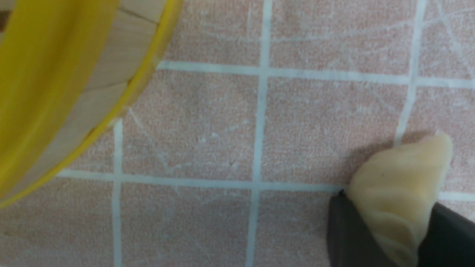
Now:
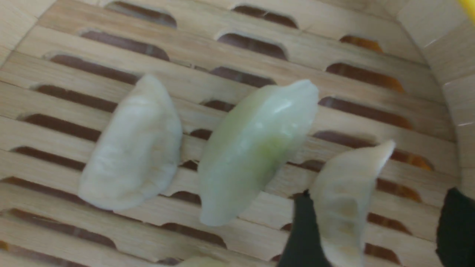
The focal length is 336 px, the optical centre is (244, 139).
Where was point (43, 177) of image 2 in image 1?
out of view
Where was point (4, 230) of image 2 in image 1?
out of view
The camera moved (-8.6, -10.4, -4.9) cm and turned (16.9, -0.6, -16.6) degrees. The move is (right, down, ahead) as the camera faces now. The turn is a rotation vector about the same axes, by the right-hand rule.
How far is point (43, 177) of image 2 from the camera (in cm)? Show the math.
Match in image 1: out of view, so can't triangulate
Depth ≈ 14.2 cm
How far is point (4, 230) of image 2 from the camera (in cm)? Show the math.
Match in image 1: out of view, so can't triangulate
Depth ≈ 14.2 cm
